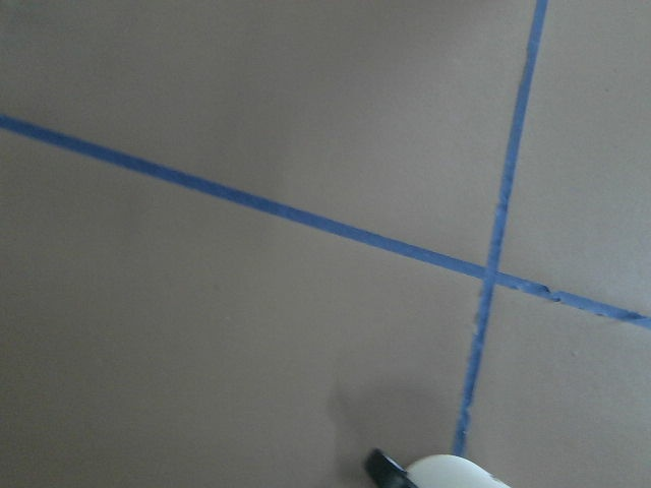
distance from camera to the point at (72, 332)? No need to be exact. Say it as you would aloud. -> thirty-one centimetres
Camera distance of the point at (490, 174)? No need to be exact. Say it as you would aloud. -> thirty-seven centimetres
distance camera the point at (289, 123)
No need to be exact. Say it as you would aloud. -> thirty-five centimetres
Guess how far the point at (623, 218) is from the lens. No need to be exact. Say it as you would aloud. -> thirty-eight centimetres
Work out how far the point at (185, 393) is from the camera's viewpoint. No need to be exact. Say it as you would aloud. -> thirty-two centimetres
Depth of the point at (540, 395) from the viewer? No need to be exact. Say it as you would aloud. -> thirty-six centimetres
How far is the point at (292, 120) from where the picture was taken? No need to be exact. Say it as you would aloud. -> thirty-five centimetres
